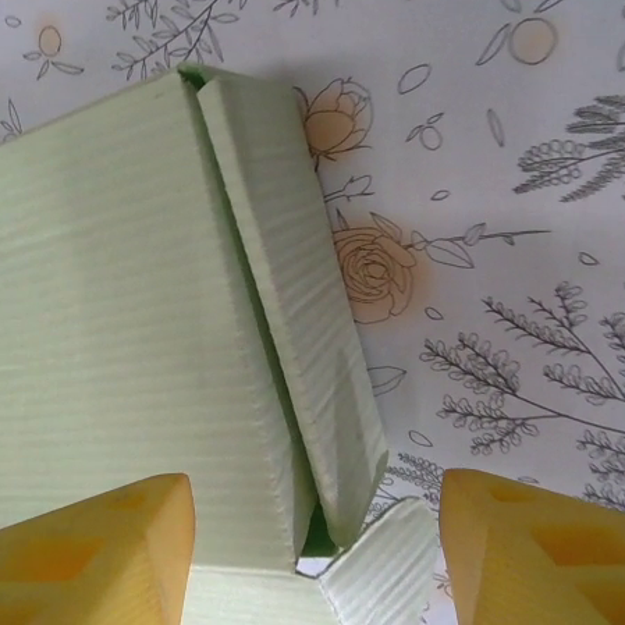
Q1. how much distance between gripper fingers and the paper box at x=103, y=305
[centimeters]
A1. 6.1

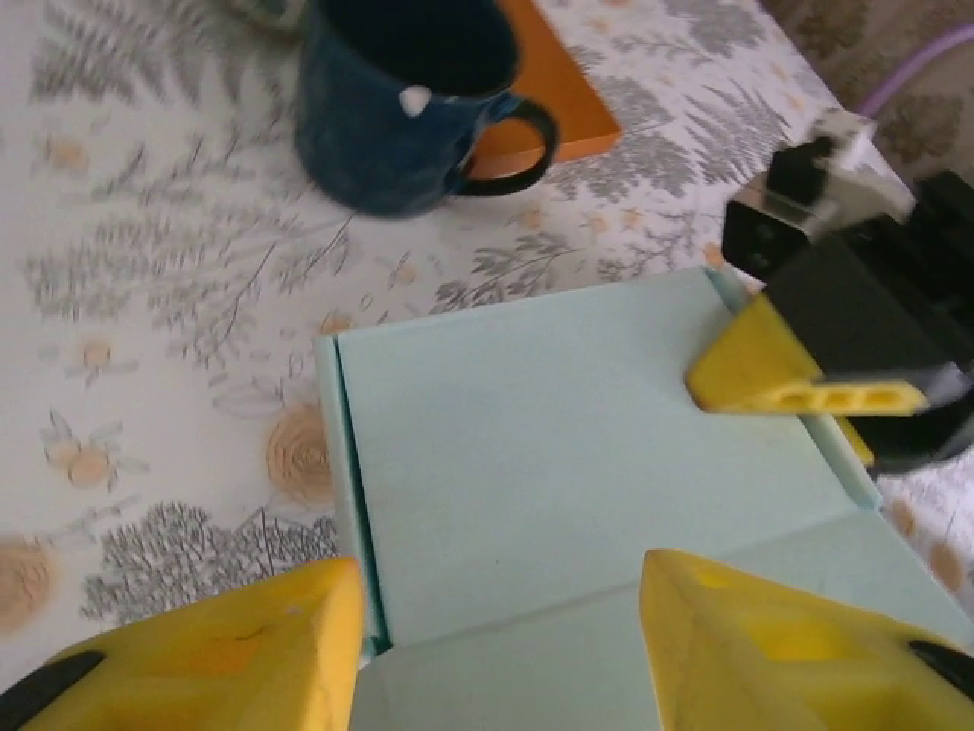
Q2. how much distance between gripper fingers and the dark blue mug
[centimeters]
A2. 20.3

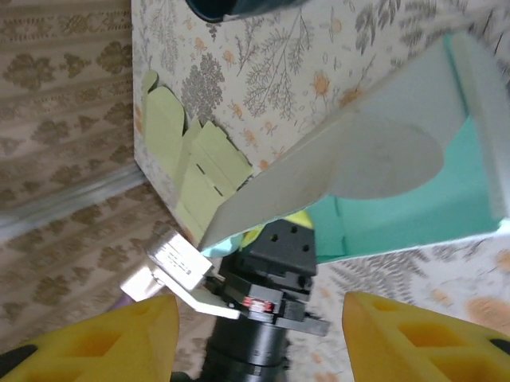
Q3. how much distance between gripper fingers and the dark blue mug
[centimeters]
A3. 21.4

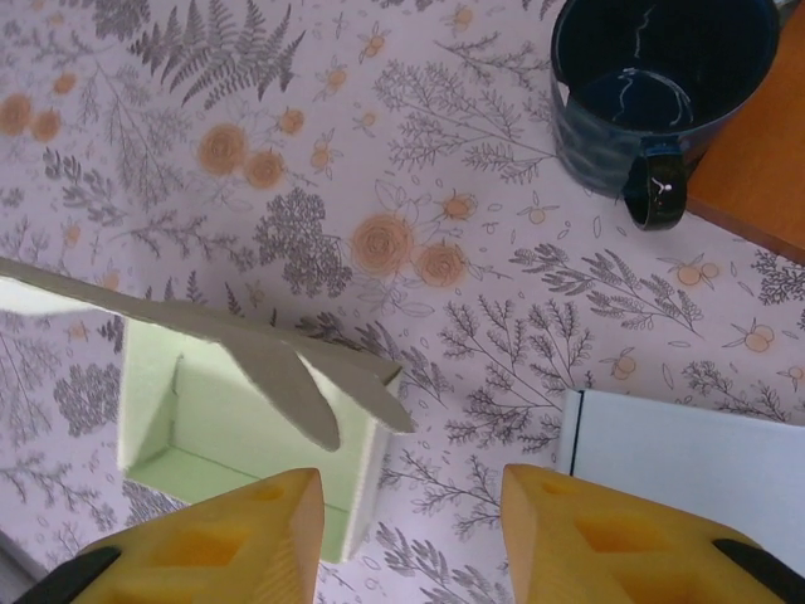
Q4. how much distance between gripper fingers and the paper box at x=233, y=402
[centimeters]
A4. 24.4

